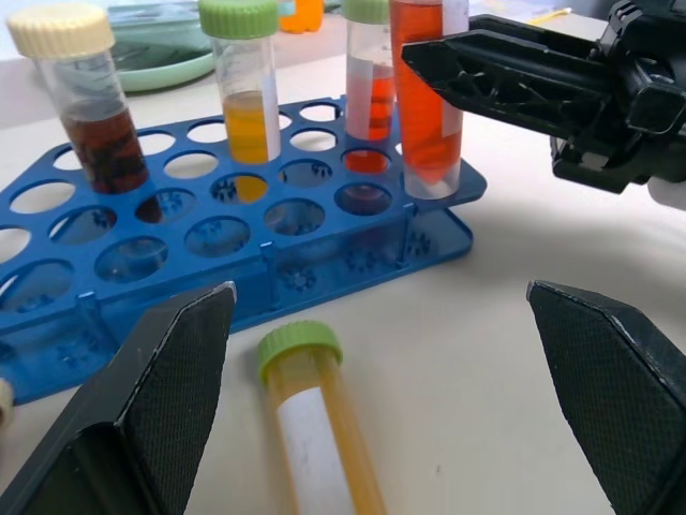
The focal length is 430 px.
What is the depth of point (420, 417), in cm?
17.0
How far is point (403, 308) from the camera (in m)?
0.21
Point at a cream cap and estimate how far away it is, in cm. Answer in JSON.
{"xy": [62, 32], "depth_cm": 16.0}
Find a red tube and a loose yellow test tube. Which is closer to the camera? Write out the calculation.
Red tube: at (369, 97), depth ≈ 23.2 cm
Loose yellow test tube: at (316, 428), depth ≈ 14.4 cm
Depths: 14.4 < 23.2
Closer: loose yellow test tube
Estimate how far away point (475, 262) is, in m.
0.23
